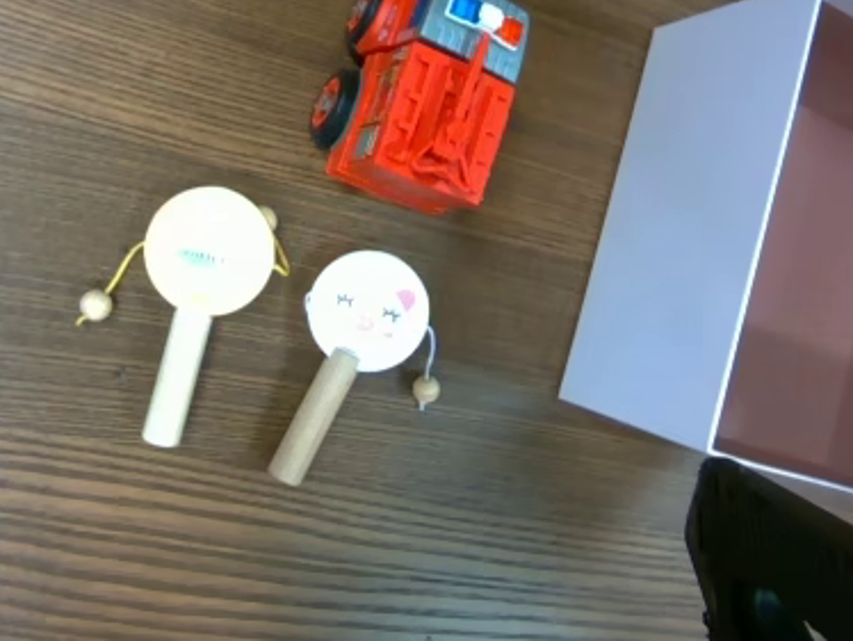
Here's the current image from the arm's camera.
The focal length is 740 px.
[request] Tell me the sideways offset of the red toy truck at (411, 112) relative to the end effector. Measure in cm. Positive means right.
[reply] +2.5
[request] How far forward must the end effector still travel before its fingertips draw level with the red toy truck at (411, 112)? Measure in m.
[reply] 0.176
